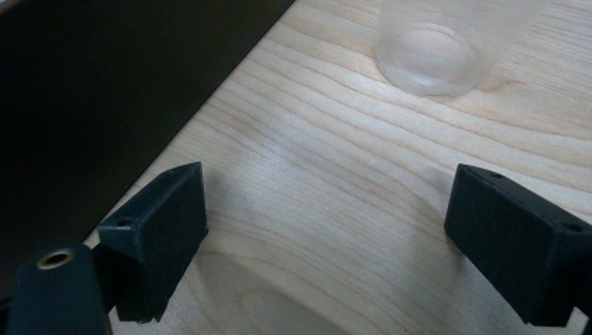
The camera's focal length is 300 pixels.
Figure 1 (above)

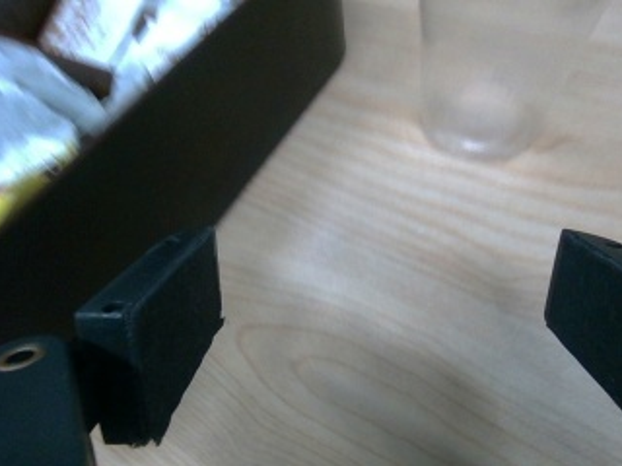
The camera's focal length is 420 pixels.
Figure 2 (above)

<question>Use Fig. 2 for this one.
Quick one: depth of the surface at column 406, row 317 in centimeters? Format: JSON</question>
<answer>{"answer_cm": 14}</answer>
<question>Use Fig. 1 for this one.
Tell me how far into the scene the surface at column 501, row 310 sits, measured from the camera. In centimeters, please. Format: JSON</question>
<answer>{"answer_cm": 9}</answer>
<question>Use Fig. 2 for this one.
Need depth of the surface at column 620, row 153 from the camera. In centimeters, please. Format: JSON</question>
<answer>{"answer_cm": 16}</answer>
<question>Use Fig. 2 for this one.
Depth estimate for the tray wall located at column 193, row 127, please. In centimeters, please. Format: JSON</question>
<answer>{"answer_cm": 13}</answer>
